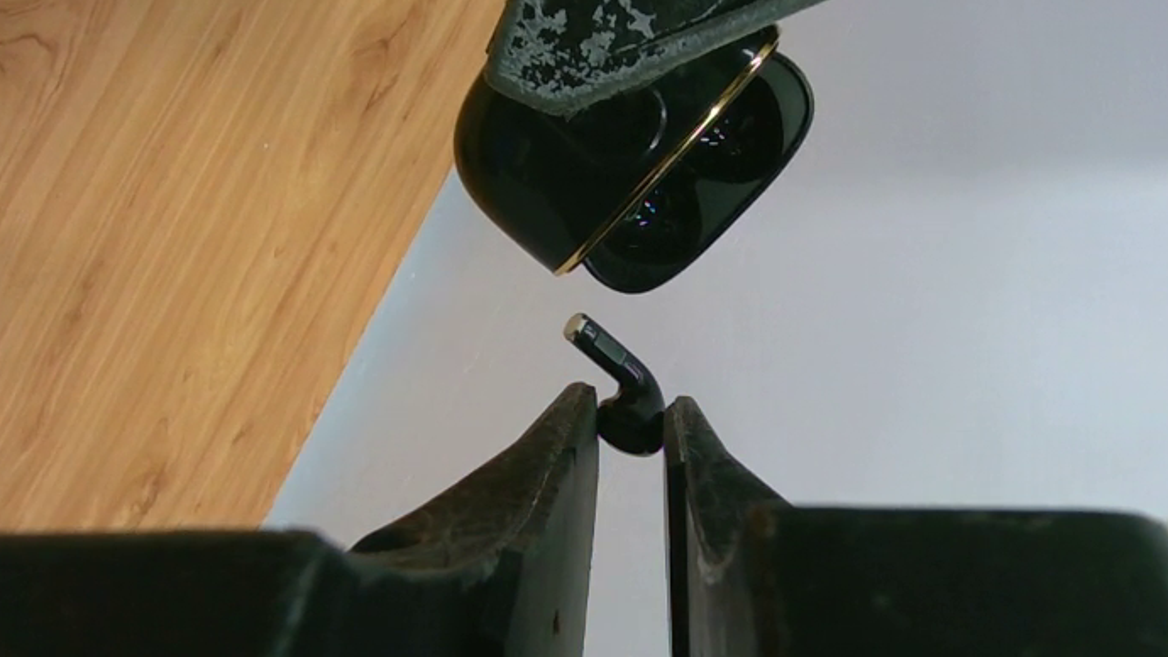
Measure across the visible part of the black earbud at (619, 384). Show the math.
Physical size ~ 2.7 cm
Opposite edges: (599, 326), (644, 454)
Size in pixels = sqrt((644 - 599)**2 + (454 - 326)**2) = 136 px
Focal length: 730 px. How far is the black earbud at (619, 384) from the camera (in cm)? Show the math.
Distance from the camera = focal length * physical size / size in pixels = 730 * 2.7 / 136 = 14.5 cm
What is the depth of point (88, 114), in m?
0.302
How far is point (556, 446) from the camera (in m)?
0.109
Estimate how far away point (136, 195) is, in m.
0.342
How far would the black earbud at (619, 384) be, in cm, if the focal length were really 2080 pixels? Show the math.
Distance from the camera = focal length * physical size / size in pixels = 2080 * 2.7 / 136 = 41.3 cm
